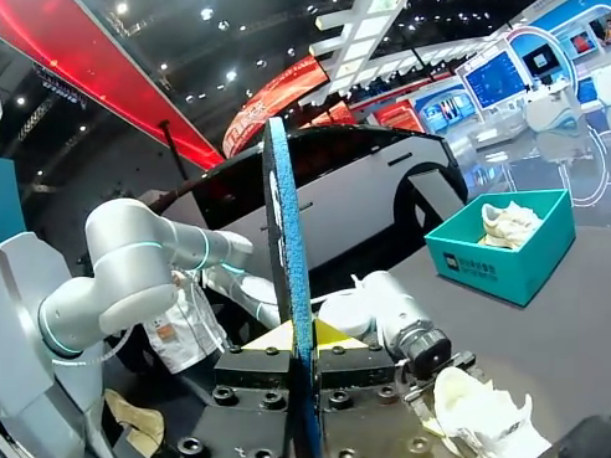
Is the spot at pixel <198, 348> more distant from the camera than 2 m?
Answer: no
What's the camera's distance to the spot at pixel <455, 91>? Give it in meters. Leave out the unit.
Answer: 6.15
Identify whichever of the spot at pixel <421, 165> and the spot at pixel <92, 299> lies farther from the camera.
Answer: spot at pixel <421, 165>
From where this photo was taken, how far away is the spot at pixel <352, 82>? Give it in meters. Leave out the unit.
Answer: 6.72
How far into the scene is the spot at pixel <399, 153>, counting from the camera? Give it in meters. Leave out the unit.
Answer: 2.76
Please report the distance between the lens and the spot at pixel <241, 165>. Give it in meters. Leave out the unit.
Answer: 2.70
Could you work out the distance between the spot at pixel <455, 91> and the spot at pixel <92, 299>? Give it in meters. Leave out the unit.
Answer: 8.66
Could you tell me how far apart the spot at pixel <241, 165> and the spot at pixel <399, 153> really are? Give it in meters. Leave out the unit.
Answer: 1.75
